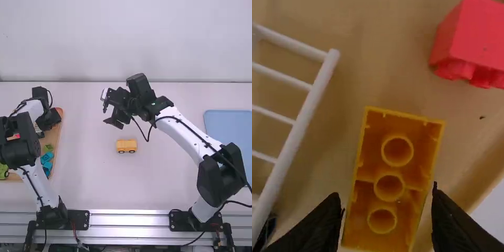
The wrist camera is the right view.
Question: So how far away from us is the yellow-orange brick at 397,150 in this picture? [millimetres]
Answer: 89

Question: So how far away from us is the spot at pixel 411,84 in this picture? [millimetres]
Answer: 100

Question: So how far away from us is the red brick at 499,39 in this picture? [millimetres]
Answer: 65

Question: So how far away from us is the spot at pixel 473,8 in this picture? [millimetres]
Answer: 64

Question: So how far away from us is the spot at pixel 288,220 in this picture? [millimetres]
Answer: 116

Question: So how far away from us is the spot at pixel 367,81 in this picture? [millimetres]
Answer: 100

